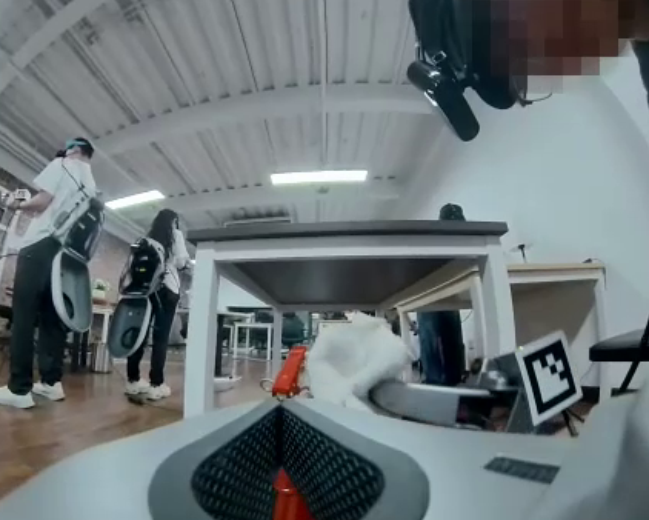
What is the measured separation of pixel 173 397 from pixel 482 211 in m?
3.029

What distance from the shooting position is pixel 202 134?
2.408 m

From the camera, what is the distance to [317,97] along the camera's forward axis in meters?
2.066

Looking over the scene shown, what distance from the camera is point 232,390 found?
1.612 metres

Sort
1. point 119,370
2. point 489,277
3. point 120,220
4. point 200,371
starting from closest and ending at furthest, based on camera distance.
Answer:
1. point 200,371
2. point 489,277
3. point 119,370
4. point 120,220

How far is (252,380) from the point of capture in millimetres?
2051

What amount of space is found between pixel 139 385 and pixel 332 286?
56.22 inches

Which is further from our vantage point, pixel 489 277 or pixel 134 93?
pixel 134 93

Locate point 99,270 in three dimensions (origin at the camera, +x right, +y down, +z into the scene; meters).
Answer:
(-3.645, 0.080, 2.730)

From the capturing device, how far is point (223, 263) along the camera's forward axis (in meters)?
0.602

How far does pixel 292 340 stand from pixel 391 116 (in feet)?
14.069

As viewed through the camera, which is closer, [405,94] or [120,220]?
[405,94]

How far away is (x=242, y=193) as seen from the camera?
3.462 metres

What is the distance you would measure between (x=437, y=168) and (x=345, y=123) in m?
1.242

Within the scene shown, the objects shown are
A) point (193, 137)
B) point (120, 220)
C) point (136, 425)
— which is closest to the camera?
point (136, 425)

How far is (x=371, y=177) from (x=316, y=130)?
1.289 metres

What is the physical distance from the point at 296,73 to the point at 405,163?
1.977 meters

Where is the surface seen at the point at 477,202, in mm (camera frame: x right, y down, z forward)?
(1506, -577, 2139)

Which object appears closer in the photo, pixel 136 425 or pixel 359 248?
pixel 359 248

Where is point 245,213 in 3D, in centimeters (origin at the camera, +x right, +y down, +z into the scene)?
(-142.9, -88.5, 407.2)

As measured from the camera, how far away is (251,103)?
2.030m

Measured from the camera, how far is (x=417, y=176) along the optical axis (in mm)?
3287

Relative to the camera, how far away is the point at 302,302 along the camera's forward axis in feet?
4.533
